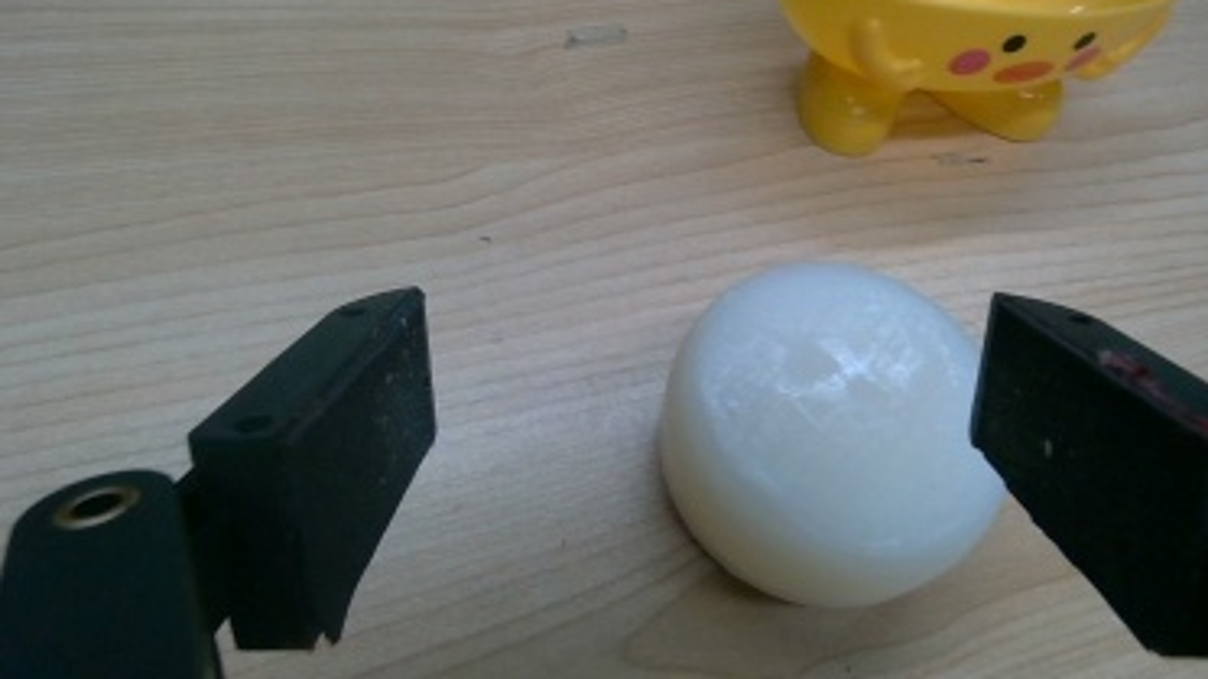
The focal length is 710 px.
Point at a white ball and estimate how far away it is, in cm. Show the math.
Position in the image: (836, 433)
Opposite edges: (831, 264), (831, 605)
Apparent size = 605 - 264 = 341 px
Actual size: about 6.4 cm
Depth = focal length * actual size / apparent size = 710 * 6.4 / 341 = 13.3 cm
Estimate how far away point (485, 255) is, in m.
0.183
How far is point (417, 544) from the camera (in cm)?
14.2
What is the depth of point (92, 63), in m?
0.207
